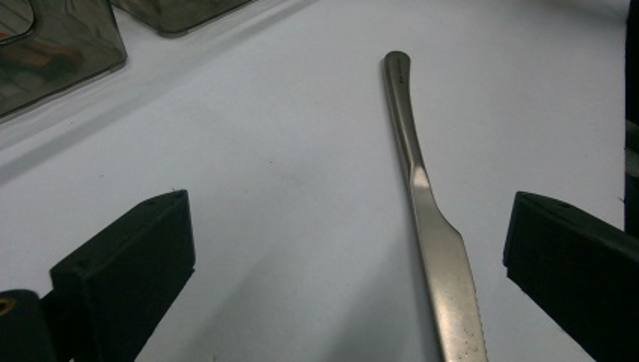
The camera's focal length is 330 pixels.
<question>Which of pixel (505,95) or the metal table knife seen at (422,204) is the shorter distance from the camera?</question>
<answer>The metal table knife seen at (422,204) is closer.</answer>
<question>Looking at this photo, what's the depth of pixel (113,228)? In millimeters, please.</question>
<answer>Its depth is about 70 mm.</answer>
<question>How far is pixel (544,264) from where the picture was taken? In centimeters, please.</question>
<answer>Estimated at 6.9 cm.</answer>
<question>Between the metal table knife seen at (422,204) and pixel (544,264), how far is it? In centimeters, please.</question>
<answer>Just about 8.1 cm.</answer>
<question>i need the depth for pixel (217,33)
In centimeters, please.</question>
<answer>I'd say 21.2 cm.</answer>
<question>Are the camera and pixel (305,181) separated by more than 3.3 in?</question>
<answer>yes</answer>
